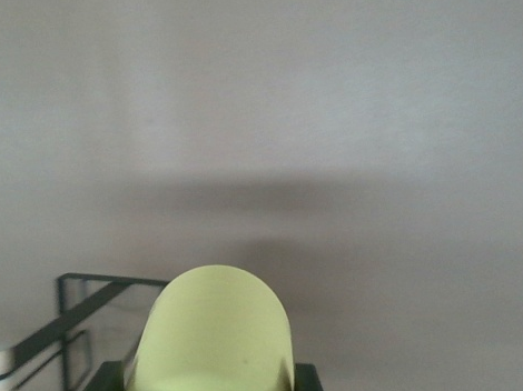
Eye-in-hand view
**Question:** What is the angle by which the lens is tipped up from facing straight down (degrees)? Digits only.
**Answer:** 9

